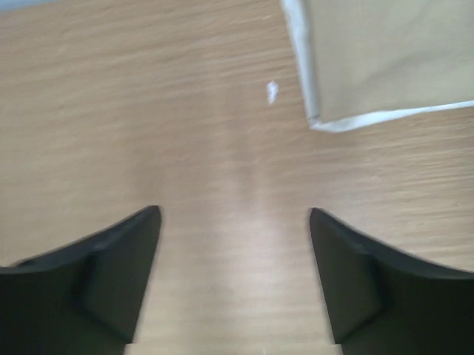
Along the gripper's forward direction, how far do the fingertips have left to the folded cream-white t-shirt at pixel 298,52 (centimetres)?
around 28 cm

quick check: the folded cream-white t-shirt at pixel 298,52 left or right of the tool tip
right

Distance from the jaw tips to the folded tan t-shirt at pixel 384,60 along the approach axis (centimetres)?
around 23 cm

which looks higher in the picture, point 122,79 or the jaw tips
point 122,79

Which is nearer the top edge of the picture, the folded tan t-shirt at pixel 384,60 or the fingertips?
the folded tan t-shirt at pixel 384,60

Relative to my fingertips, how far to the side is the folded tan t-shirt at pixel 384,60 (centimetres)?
right by 17 cm

